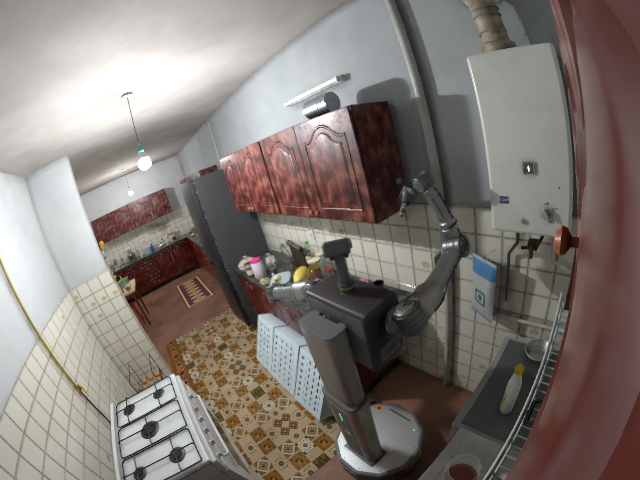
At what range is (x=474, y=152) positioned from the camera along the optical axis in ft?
3.672

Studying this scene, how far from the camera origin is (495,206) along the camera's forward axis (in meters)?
0.936

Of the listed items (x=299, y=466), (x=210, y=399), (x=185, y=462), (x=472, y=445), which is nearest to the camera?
(x=472, y=445)

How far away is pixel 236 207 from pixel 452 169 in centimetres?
229.7

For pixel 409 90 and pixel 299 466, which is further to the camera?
pixel 299 466

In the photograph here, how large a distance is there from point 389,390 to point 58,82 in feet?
10.217

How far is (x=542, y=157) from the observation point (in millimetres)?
705

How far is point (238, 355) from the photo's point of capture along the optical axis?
296.1 centimetres

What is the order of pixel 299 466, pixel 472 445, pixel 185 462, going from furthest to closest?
pixel 299 466
pixel 185 462
pixel 472 445

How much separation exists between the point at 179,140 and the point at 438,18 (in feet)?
14.945

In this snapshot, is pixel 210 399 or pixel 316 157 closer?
pixel 316 157

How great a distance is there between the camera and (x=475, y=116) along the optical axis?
1031 mm

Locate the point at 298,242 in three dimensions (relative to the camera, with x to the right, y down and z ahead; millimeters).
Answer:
(-224, 26, 2844)

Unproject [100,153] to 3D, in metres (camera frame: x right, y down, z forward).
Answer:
(-2.701, -1.065, 2.488)

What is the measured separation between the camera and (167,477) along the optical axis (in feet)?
2.718

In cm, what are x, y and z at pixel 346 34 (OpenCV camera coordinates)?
(15.9, -123.1, 131.3)

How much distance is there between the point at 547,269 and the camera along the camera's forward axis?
100.9 cm

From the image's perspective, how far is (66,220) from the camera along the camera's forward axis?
6.326 ft

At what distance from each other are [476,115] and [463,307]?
113.4 cm

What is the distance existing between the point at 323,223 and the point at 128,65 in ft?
6.246

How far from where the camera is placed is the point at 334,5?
119.4 cm

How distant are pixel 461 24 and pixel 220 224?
2940mm

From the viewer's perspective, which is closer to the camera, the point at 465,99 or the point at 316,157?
the point at 465,99
